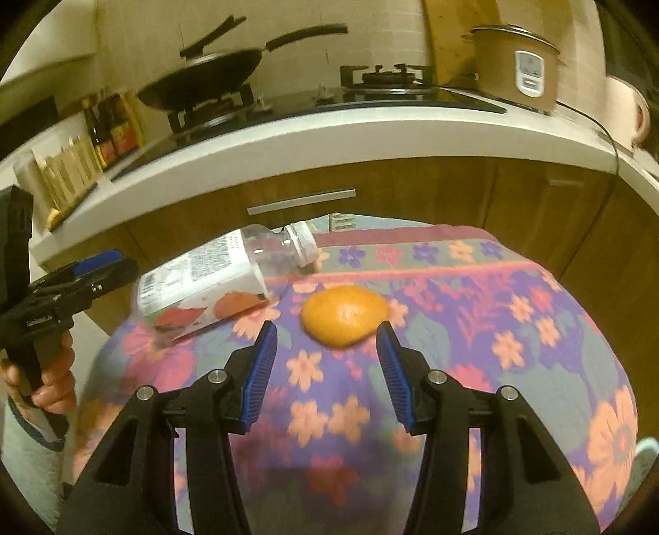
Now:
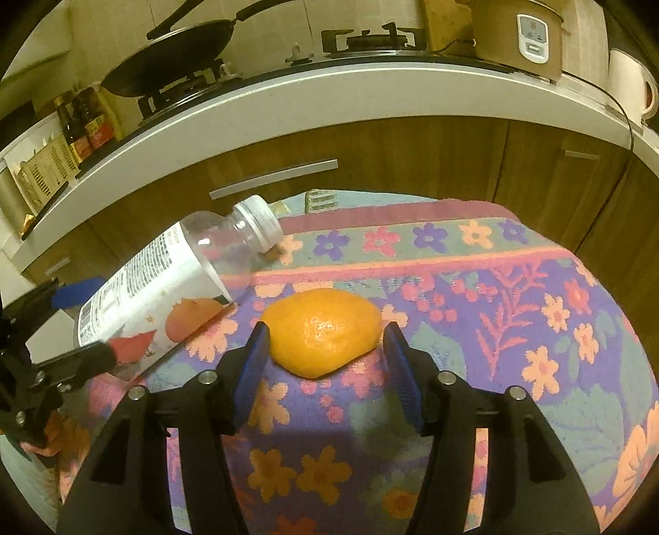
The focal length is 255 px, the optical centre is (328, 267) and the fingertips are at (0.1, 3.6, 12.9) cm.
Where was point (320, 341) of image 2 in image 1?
[347, 319]
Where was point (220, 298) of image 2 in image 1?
[261, 295]
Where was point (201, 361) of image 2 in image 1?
[239, 337]
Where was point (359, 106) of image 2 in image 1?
[374, 146]
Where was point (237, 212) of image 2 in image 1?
[285, 232]
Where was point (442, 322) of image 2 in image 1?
[432, 312]
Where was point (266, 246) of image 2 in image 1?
[304, 262]
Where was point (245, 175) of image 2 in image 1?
[277, 198]
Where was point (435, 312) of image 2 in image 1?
[427, 305]
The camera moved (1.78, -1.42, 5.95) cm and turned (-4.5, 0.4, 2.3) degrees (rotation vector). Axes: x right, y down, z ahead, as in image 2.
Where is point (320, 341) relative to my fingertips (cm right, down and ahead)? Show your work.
In image 1: (347, 319)
Lens distortion: small
With the camera's turn undone = (347, 319) rotated by (4.5, -0.4, -2.3) degrees = (347, 298)
Shift in y = 298 − 341 = -43 px
Pixels from centre = 298 − 267 = 31 px
Depth = (focal length × move down − pixels from centre × move ahead) ÷ shift = (255 × (-1.42) − 31 × 5.95) ÷ (-43) = (-362.1 − 184.45) ÷ (-43) = -546.55 ÷ (-43) = 12.7 cm
Right of the camera = (x − centre x) × depth ÷ focal length = (320 − 328) × 12.7 ÷ 255 = -0.4 cm
Down from the camera = (y − centre y) × depth ÷ focal length = (341 − 267) × 12.7 ÷ 255 = 3.7 cm
Offset = (right, down, depth) − fingertips = (-0.4, 3.7, 12.7) − (0.1, 3.6, 12.9) = (-0.5, 0.1, -0.2) cm
Would the fingertips close on that exact spot? yes
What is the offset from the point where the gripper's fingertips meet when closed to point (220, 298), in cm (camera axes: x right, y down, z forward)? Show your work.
In image 1: (261, 295)
Lens distortion: too large to triangulate
Depth by eye ≈ 15.7 cm
Right of the camera ≈ -7.2 cm
Down from the camera ≈ 2.0 cm
Offset = (right, down, depth) − fingertips = (-7.2, 2.0, 15.7) − (0.1, 3.6, 12.9) = (-7.3, -1.6, 2.8) cm
Would the fingertips close on that exact spot? no
